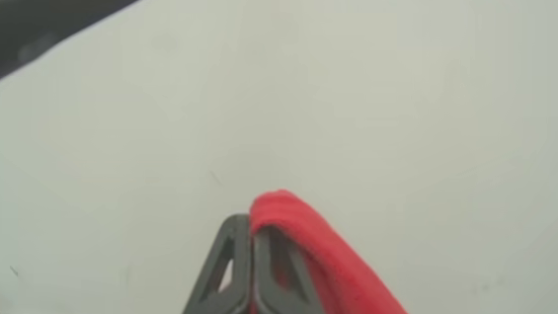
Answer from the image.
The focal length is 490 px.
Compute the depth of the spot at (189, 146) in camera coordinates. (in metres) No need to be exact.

approx. 0.68 metres

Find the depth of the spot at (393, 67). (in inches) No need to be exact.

approx. 22 inches

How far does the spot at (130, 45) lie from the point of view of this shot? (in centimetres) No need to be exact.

approx. 66 centimetres

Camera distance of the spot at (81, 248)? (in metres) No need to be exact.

approx. 0.80 metres

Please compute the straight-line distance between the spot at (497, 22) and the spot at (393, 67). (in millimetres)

approx. 112 millimetres

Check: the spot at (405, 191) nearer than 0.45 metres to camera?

no

